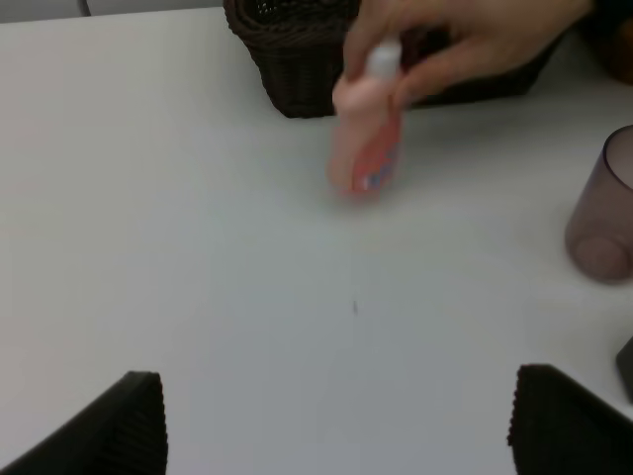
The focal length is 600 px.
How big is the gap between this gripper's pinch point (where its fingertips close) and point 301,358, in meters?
0.29

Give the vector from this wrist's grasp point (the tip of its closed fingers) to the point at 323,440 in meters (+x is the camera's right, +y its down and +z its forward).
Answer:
(-0.002, 0.094, 0.252)

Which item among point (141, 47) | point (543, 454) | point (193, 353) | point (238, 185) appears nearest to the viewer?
point (543, 454)

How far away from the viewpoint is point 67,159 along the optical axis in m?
0.53

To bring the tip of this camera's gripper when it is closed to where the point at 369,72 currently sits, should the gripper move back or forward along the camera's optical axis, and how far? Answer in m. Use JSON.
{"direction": "forward", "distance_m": 0.236}

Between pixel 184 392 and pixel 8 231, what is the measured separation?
206 mm

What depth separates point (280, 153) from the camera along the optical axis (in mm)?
536

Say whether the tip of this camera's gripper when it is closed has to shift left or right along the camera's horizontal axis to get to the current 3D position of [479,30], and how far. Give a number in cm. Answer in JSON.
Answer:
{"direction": "right", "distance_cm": 8.5}

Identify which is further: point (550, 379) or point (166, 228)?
point (166, 228)

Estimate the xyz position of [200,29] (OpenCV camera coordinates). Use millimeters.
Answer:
(-132, -230, 657)

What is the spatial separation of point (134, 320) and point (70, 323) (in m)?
0.04

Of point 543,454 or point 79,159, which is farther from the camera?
point 79,159

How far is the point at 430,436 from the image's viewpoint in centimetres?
37.8

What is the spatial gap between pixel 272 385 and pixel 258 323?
49 millimetres

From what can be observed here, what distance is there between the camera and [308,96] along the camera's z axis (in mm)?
524

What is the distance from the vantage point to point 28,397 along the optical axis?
39.1cm

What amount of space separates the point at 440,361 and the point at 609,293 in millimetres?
143

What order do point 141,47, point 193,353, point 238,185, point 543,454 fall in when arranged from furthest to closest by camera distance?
point 141,47 → point 238,185 → point 193,353 → point 543,454

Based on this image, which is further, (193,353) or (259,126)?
(259,126)

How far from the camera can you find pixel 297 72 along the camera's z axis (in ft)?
1.63

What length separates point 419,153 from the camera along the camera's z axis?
53.7cm

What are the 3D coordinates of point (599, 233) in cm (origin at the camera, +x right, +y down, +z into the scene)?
(18.8, -0.5, 41.0)

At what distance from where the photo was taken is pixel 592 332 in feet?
1.40

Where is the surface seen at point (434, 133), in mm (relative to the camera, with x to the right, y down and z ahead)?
(104, -100, 554)

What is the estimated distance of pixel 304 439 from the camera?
0.38 meters

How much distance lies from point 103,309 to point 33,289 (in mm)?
56

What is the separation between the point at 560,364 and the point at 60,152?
440mm
